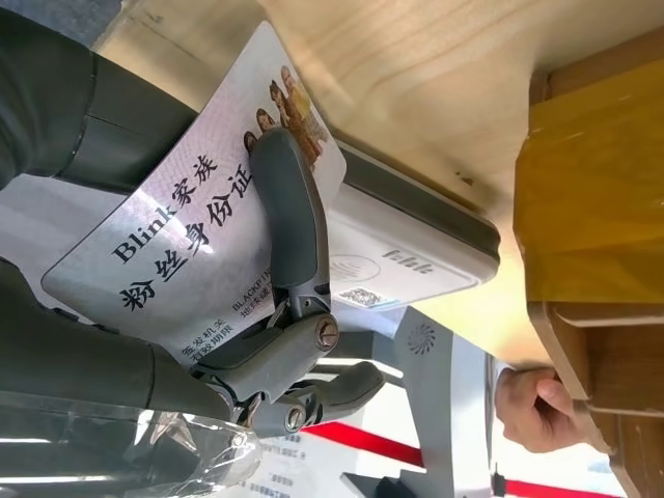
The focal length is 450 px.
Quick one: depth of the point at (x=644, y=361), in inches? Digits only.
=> 4.4
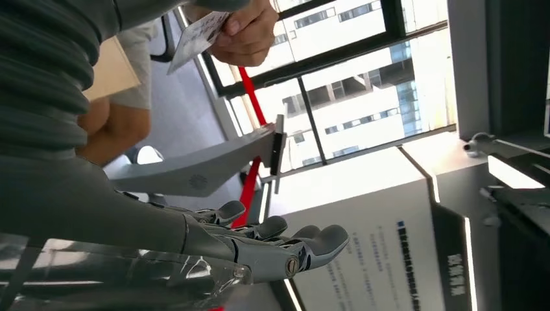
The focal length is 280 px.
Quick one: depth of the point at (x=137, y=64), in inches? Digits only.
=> 42.0
